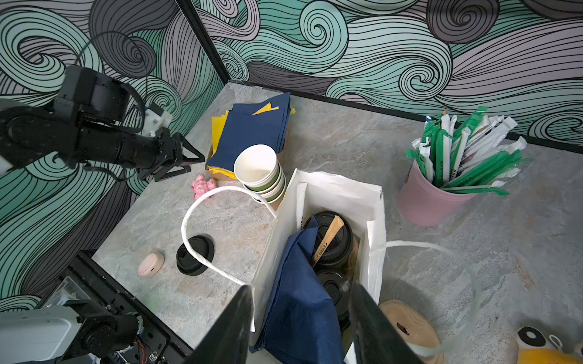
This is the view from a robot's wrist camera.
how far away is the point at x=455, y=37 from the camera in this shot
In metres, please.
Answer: 0.437 m
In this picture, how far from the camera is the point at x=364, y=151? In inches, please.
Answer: 22.5 in
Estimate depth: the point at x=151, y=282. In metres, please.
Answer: 0.518 m
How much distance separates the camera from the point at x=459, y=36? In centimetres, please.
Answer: 43.3 cm
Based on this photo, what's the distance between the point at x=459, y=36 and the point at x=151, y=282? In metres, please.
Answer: 0.891 m
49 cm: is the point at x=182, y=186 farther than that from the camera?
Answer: Yep
